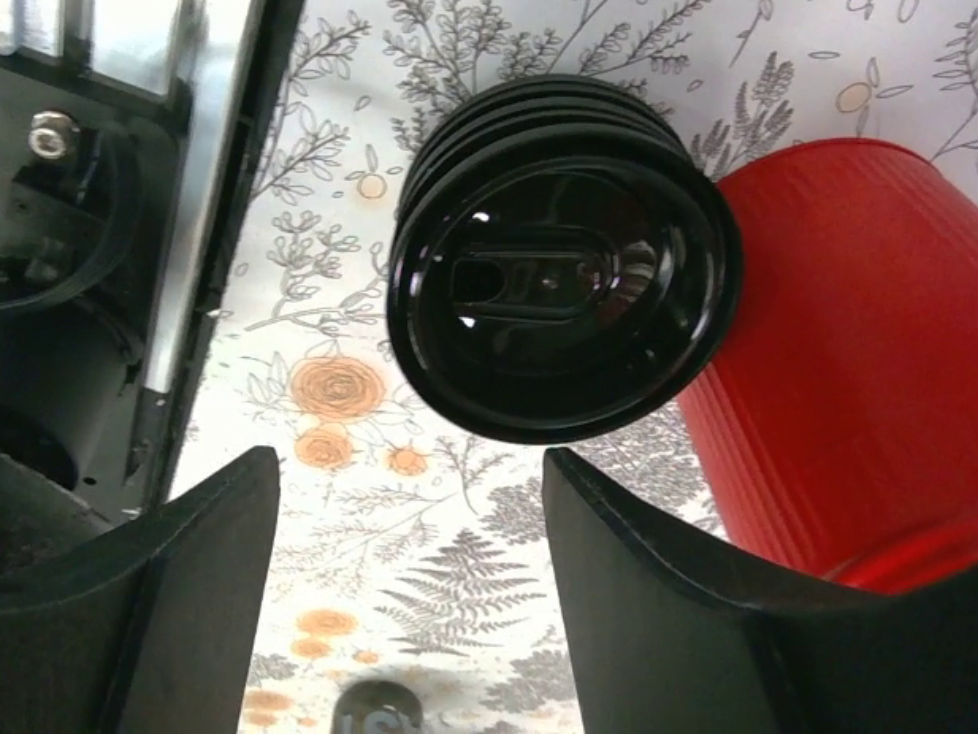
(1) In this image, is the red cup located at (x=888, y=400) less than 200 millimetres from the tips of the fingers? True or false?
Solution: true
